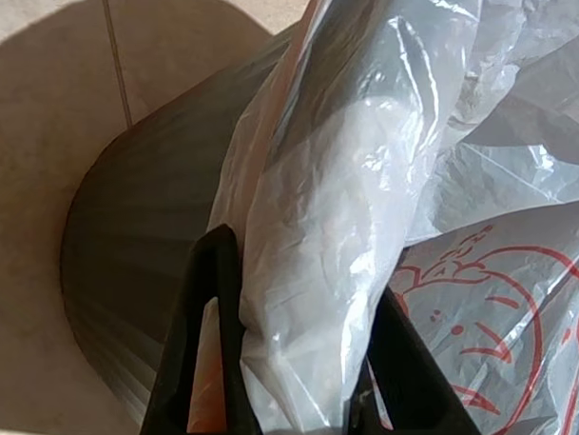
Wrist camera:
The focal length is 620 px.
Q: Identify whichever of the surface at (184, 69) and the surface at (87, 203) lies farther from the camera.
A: The surface at (184, 69)
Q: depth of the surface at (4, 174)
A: About 13.2 inches
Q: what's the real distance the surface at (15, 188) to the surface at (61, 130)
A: About 1.7 inches
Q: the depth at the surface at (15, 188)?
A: About 13.4 inches
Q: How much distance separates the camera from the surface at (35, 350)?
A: About 13.7 inches
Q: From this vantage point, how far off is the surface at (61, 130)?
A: About 13.9 inches
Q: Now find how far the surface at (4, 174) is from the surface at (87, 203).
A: About 2.3 inches
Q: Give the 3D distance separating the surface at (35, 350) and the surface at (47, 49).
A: About 6.8 inches
